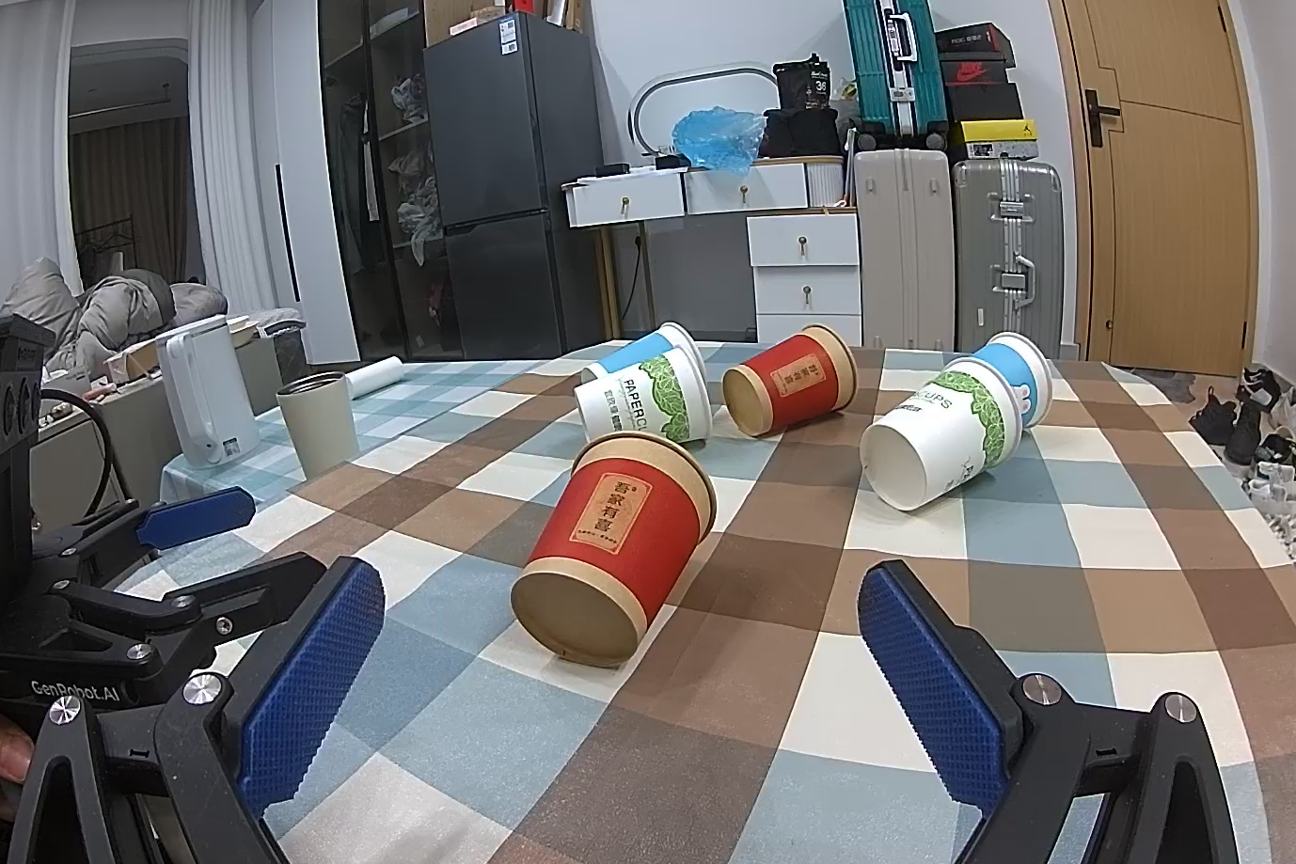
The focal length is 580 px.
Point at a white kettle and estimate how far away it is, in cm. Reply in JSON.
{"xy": [205, 391], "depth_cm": 75.5}
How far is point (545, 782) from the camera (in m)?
0.171
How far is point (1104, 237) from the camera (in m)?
1.647
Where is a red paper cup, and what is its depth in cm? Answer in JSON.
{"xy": [633, 510], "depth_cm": 22.4}
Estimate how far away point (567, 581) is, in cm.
20.3
